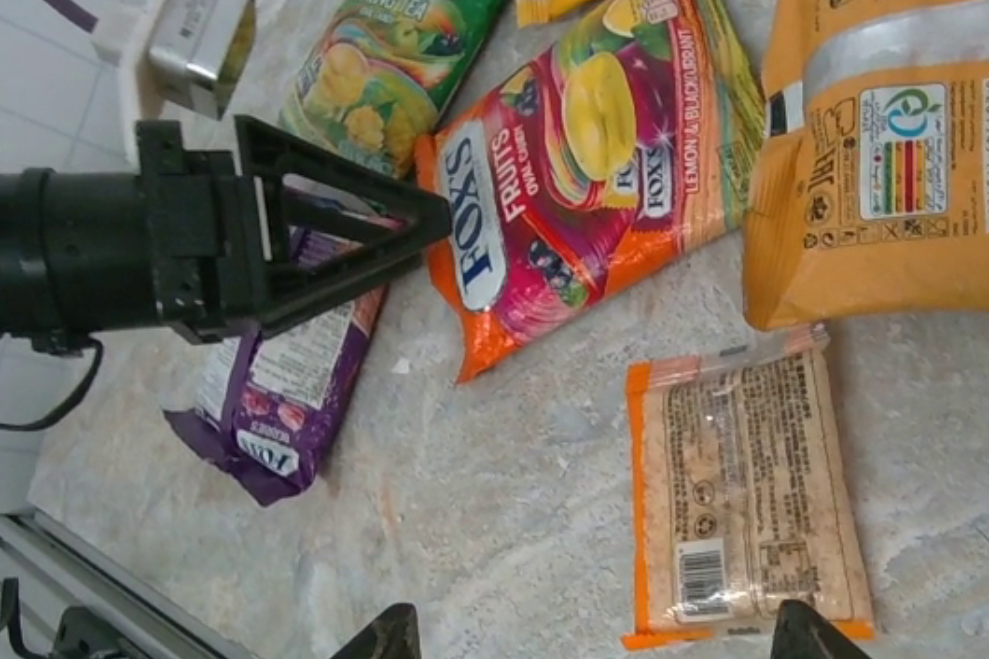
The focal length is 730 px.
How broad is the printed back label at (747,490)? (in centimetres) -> 6.7 centimetres.
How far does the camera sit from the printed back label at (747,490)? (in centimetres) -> 22.9 centimetres.
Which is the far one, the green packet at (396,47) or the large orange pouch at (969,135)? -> The green packet.
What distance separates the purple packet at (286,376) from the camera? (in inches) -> 14.5 inches.
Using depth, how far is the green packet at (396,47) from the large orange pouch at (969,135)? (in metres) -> 0.281 metres.
